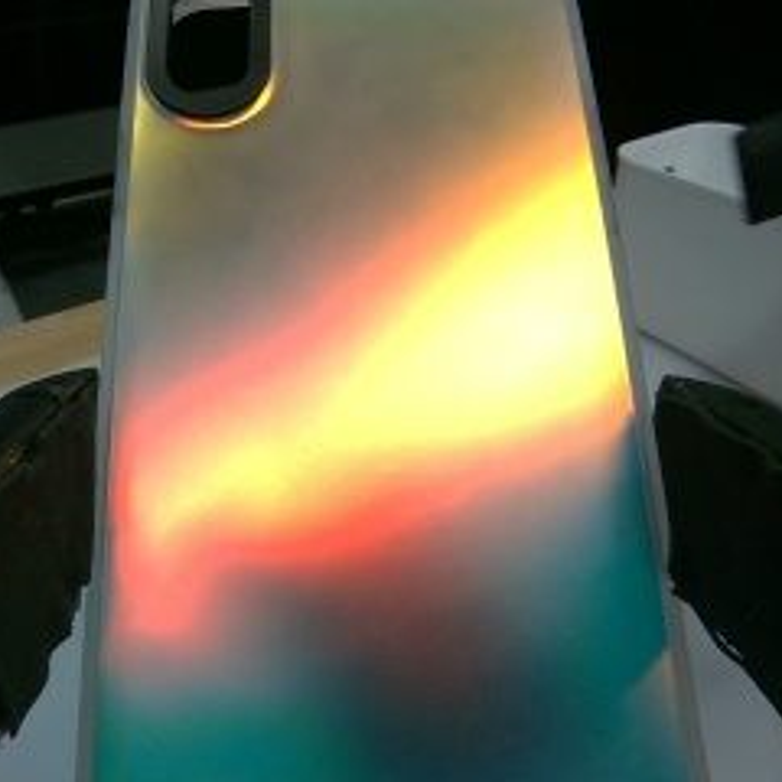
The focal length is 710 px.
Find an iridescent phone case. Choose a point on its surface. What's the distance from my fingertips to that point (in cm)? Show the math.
Where the fingertips would meet: pixel (369, 438), depth ~ 11.4 cm
Iridescent phone case: pixel (379, 607), depth ~ 7.9 cm
Forward = object depth - fingertip depth = 7.9 - 11.4 = -3.5 cm
Right of the fingertips ~ -0.2 cm
Down from the fingertips ~ 1.7 cm
Straight-line distance = sqrt(forward**2 + right**2 + down**2) = sqrt((-3.5)**2 + (-0.2)**2 + 1.7**2) = 3.9 cm
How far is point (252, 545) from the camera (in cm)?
8.1
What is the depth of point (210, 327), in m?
0.086
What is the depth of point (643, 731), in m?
0.076
